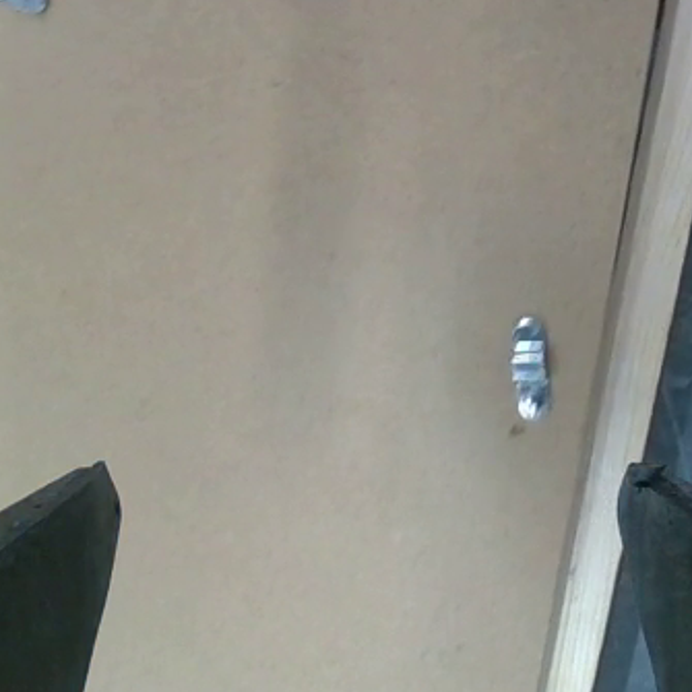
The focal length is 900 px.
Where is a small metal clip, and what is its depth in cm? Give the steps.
Position in the image: (529, 362)
Edges: (526, 316), (533, 420)
Apparent size = sqrt((533 - 526)**2 + (420 - 316)**2) = 104 px
True size ~ 2.6 cm
Distance = focal length * true size / apparent size = 900 * 2.6 / 104 = 22.5 cm
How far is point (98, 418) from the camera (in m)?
0.276
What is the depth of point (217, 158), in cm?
24.4
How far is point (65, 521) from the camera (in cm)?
12.4
